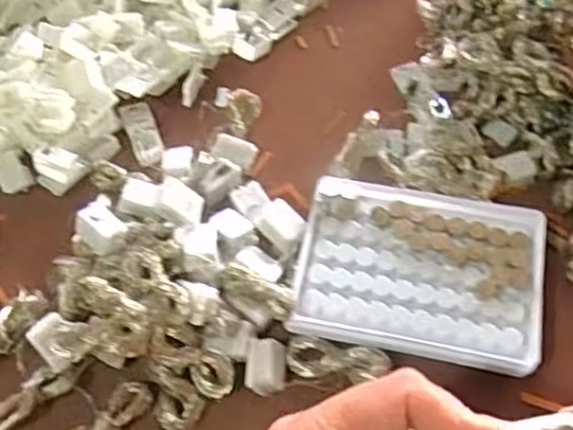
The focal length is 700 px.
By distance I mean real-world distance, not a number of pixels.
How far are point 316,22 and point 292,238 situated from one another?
0.700 ft

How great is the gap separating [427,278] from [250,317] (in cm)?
9.9

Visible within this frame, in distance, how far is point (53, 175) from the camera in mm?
439

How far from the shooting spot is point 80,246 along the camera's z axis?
1.320 feet

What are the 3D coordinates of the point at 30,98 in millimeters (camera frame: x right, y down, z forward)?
(-168, -77, 456)

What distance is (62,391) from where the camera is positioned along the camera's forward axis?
37.4 centimetres

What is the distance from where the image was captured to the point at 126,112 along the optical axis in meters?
0.486

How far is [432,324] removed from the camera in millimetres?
368

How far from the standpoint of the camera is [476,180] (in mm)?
437

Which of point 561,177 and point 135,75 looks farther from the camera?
point 135,75

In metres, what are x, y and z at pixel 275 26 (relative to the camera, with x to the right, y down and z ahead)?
(-0.009, -0.141, 0.524)

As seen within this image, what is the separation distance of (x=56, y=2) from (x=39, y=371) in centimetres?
29.1

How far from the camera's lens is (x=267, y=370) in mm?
366

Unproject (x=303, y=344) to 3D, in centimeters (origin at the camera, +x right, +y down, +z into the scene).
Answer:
(0.9, 7.1, 38.3)

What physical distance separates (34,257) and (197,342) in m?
0.133

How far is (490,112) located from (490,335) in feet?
0.524

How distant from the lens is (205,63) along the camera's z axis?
0.497m

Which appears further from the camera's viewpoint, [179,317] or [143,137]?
[143,137]

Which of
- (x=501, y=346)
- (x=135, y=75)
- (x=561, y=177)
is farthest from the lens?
(x=135, y=75)

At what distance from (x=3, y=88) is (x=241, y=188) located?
0.552 ft

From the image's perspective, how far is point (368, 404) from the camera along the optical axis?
0.245m

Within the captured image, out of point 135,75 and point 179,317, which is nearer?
point 179,317

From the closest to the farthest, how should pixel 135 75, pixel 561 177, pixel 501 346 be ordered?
pixel 501 346 < pixel 561 177 < pixel 135 75
